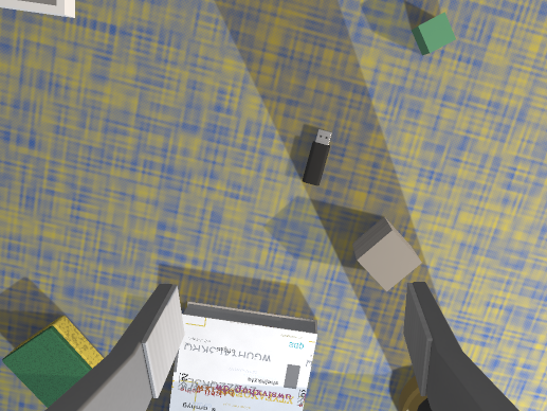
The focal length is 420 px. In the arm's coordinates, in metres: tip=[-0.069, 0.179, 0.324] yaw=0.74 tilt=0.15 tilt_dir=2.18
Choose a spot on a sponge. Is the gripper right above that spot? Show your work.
Sponge: pixel (53, 360)
Going straight down, the gripper lands at: (303, 163)
Gap right in the picture ~ -0.237 m
Gap up in the picture ~ -0.182 m
Picture right, in the arm's axes = (cos(yaw), sin(yaw)) = (cos(0.74), sin(0.74)) = (0.738, 0.674)
Picture up, in the arm's axes = (-sin(yaw), cos(yaw)) = (-0.674, 0.738)
Move = gap right * picture right + gap up * picture up = -0.237 * (0.738, 0.674) + (-0.182) * (-0.674, 0.738) = (-0.052, -0.294) m
New position = tip + move = (-0.069, 0.179) + (-0.052, -0.294) = (-0.121, -0.115) m
Length of the move = sqrt((-0.052)**2 + (-0.294)**2) = 0.299 m
Lined up (within 0.02 m)? 0.299 >= 0.02, so no
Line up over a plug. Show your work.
Plug: pixel (317, 158)
Going straight down, the gripper lands at: (303, 163)
Gap right in the picture ~ 0.014 m
Gap up in the picture ~ 0.006 m
Picture right, in the arm's axes = (cos(yaw), sin(yaw)) = (cos(0.74), sin(0.74)) = (0.738, 0.674)
Picture up, in the arm's axes = (-sin(yaw), cos(yaw)) = (-0.674, 0.738)
Move = gap right * picture right + gap up * picture up = 0.014 * (0.738, 0.674) + 0.006 * (-0.674, 0.738) = (0.006, 0.014) m
New position = tip + move = (-0.069, 0.179) + (0.006, 0.014) = (-0.063, 0.193) m
Length of the move = sqrt(0.006**2 + 0.014**2) = 0.015 m
Lined up already (within 0.02 m)? 0.015 < 0.02, so yes
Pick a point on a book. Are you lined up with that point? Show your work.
Book: pixel (240, 375)
Going straight down, the gripper lands at: (303, 163)
Gap right in the picture ~ -0.062 m
Gap up in the picture ~ -0.202 m
Picture right, in the arm's axes = (cos(yaw), sin(yaw)) = (cos(0.74), sin(0.74)) = (0.738, 0.674)
Picture up, in the arm's axes = (-sin(yaw), cos(yaw)) = (-0.674, 0.738)
Move = gap right * picture right + gap up * picture up = -0.062 * (0.738, 0.674) + (-0.202) * (-0.674, 0.738) = (0.090, -0.191) m
New position = tip + move = (-0.069, 0.179) + (0.090, -0.191) = (0.021, -0.012) m
Length of the move = sqrt(0.090**2 + (-0.191)**2) = 0.211 m
Lined up (within 0.02 m)? 0.211 >= 0.02, so no
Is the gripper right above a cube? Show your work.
Cube: pixel (385, 254)
Going straight down, the gripper lands at: (303, 163)
Gap right in the picture ~ 0.071 m
Gap up in the picture ~ -0.073 m
Picture right, in the arm's axes = (cos(yaw), sin(yaw)) = (cos(0.74), sin(0.74)) = (0.738, 0.674)
Picture up, in the arm's axes = (-sin(yaw), cos(yaw)) = (-0.674, 0.738)
Move = gap right * picture right + gap up * picture up = 0.071 * (0.738, 0.674) + (-0.073) * (-0.674, 0.738) = (0.102, -0.006) m
New position = tip + move = (-0.069, 0.179) + (0.102, -0.006) = (0.033, 0.173) m
Length of the move = sqrt(0.102**2 + (-0.006)**2) = 0.102 m
Lined up (within 0.02 m)? 0.102 >= 0.02, so no
